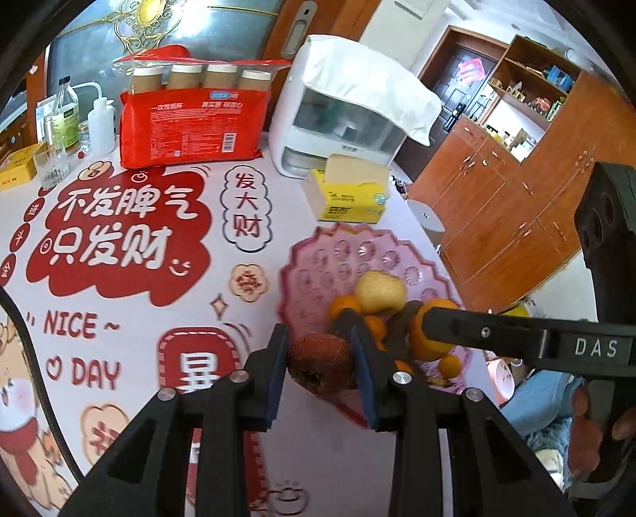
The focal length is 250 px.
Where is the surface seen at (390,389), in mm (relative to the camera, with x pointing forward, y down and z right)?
(74, 41, 25)

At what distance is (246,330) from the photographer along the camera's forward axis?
267 millimetres

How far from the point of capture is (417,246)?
1.628 ft

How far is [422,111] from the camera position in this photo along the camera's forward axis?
373mm

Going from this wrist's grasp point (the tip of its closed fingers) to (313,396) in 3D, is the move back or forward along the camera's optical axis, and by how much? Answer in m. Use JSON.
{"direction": "forward", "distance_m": 0.118}

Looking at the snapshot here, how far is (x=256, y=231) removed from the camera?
1.173 feet

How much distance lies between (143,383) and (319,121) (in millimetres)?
460

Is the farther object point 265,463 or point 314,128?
point 314,128

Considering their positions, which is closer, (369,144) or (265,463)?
(265,463)

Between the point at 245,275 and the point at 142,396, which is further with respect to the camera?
the point at 245,275

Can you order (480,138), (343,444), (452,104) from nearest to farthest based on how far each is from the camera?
1. (343,444)
2. (480,138)
3. (452,104)

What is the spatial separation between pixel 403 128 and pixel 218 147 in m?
0.350

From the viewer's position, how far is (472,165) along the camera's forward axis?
1.478 metres

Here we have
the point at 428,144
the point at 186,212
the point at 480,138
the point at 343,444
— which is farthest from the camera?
the point at 480,138

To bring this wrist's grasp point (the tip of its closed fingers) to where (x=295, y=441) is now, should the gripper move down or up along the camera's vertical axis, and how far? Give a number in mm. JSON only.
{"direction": "down", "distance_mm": 145}

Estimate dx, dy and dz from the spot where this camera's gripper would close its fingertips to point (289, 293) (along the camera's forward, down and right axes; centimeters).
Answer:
(10.9, -1.2, -2.6)

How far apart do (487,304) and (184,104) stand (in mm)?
1901

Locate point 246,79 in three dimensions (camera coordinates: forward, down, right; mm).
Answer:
(327, -341, -126)

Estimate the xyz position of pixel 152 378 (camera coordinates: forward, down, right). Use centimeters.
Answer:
(19.2, 11.2, -16.9)

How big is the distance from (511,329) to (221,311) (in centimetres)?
27.2

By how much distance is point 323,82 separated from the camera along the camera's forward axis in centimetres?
28.9

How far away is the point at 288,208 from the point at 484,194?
168.4 cm

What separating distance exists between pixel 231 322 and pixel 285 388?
9.6 cm

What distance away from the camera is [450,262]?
1746mm

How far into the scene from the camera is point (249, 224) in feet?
1.184

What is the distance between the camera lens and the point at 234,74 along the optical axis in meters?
0.310

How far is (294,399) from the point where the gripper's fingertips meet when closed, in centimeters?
15.4
